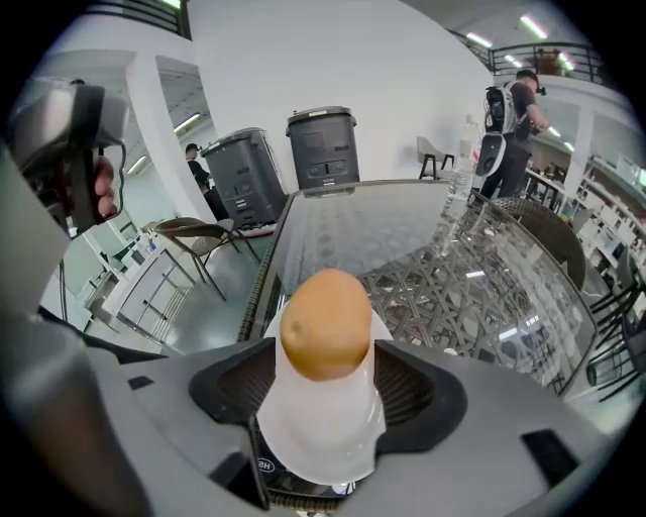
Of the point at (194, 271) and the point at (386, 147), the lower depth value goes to the point at (194, 271).
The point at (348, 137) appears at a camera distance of 1.025 metres.
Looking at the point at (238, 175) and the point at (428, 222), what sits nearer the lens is the point at (428, 222).
